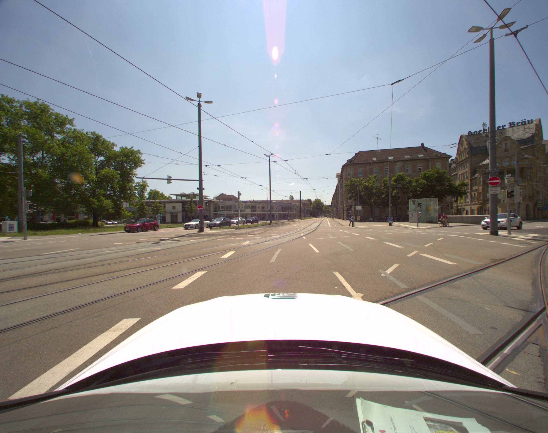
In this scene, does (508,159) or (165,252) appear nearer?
(165,252)

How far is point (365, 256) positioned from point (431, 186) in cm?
4585

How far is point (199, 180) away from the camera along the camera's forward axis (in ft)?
69.4

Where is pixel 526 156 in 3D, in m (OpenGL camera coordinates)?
(59.13, 13.68, -48.66)

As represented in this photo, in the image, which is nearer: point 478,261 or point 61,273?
point 61,273

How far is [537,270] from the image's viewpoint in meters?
5.53

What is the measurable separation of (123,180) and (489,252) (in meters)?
50.9

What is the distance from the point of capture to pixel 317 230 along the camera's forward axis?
69.6 feet

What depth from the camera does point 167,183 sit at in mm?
22367

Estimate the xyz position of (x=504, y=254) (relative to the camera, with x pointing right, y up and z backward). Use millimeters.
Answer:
(8507, -1450, -7690)

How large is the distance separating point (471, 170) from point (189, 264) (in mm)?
83661

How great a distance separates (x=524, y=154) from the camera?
161 feet

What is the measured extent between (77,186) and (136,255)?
4161cm

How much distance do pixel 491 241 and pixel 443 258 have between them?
7.29m

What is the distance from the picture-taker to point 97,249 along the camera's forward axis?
33.5ft

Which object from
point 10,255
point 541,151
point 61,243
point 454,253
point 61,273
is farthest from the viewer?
point 541,151

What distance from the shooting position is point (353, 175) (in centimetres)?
5578

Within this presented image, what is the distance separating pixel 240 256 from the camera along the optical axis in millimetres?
7861

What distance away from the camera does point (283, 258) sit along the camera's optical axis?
6.96m

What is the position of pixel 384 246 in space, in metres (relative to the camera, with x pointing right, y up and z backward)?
(4.92, -1.43, -9.44)

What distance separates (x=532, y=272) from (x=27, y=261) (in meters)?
16.1

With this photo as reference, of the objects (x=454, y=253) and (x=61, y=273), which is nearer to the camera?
(x=61, y=273)

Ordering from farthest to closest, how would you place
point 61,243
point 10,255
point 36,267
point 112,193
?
point 112,193
point 61,243
point 10,255
point 36,267
